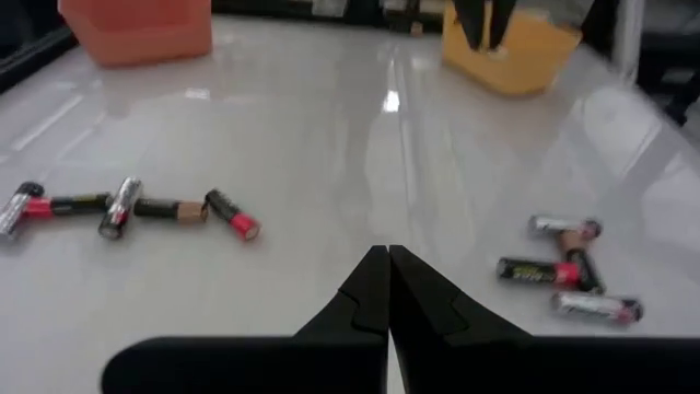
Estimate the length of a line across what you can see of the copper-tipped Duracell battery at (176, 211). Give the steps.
Actual span ≈ 5.1 cm
Opposite edges: (133, 207), (206, 214)
Apparent span = √((206 - 133)² + (214 - 207)²) = 73 px
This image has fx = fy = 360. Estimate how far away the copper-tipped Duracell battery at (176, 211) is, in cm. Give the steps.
Distance = focal length · actual span / apparent span = 360 · 5.1 / 73 = 25.2 cm
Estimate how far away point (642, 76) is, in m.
0.568
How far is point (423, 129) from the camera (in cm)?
36.2
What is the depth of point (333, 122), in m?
0.360
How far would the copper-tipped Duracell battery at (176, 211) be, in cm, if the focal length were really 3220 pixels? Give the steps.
Distance = focal length · actual span / apparent span = 3220 · 5.1 / 73 = 225.0 cm
